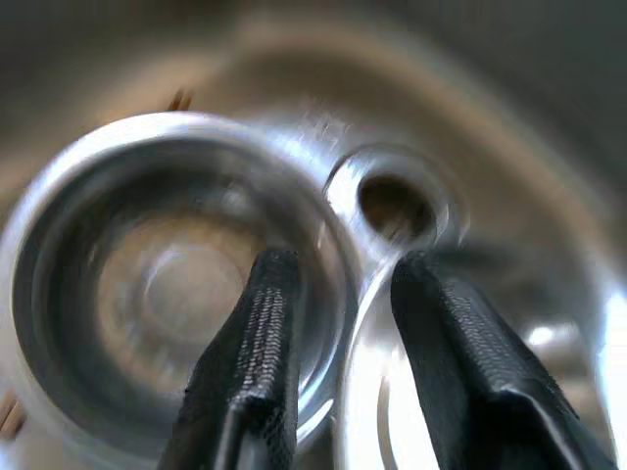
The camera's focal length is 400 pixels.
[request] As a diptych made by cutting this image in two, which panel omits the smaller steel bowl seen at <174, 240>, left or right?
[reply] Right.
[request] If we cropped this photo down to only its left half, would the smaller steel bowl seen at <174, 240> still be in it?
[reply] Yes.
